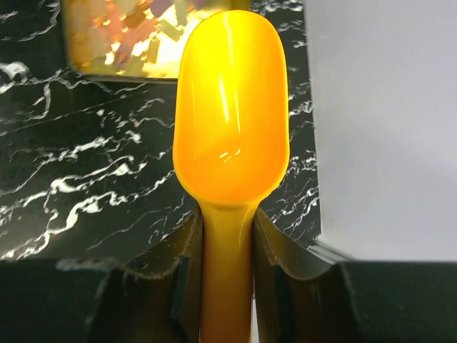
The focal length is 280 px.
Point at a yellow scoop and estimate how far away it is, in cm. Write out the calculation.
Pixel: (230, 144)
Edges: (177, 176), (283, 176)
Size in the image = 283 − 177 = 106 px
Actual size ≈ 4.4 cm
Depth = focal length × actual size ÷ size in the image = 280 × 4.4 ÷ 106 = 11.6 cm
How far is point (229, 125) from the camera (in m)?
0.113
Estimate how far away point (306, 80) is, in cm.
60.5
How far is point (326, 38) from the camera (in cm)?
55.0
